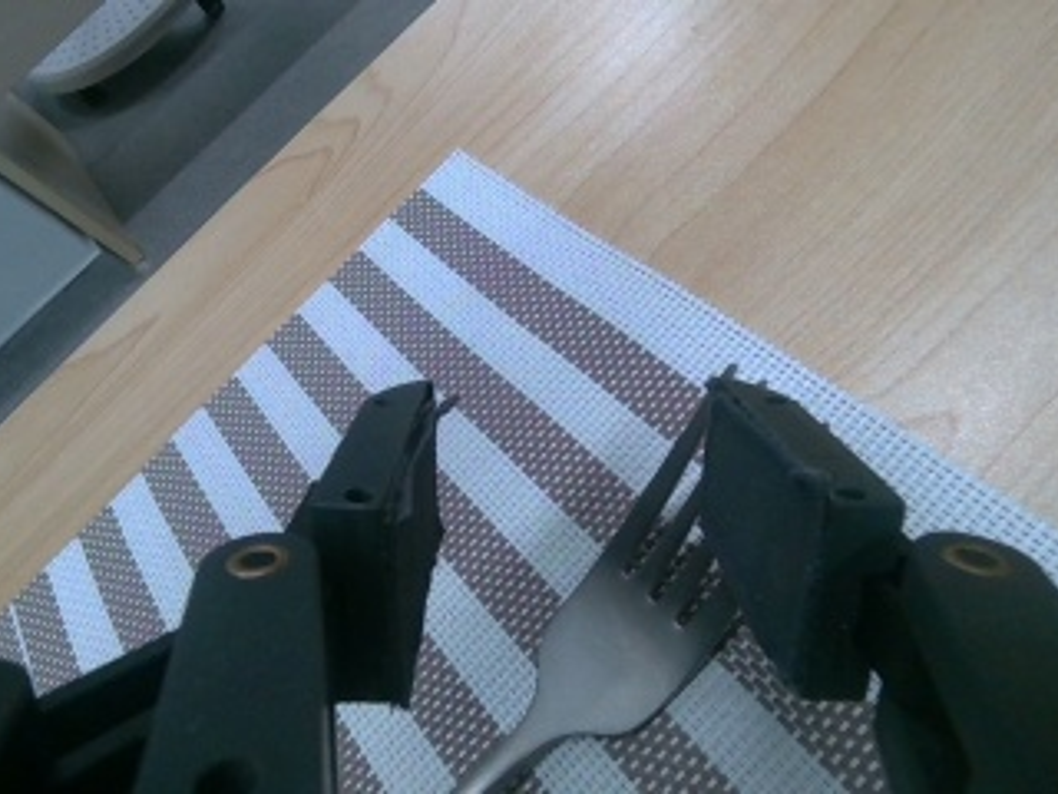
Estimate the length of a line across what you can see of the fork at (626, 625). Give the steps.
Physical size: about 2.3 cm
Opposite edges: (576, 591), (695, 674)
Size in the image = sqrt((695 - 576)^2 + (674 - 591)^2) = 145 px
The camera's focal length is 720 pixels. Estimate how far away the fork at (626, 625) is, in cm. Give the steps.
Depth = focal length * physical size / size in the image = 720 * 2.3 / 145 = 11.4 cm
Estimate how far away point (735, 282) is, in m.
0.141
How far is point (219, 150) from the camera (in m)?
1.327
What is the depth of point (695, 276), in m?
0.145
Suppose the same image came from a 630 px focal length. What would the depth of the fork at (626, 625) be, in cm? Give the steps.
Depth = focal length * physical size / size in the image = 630 * 2.3 / 145 = 10.0 cm
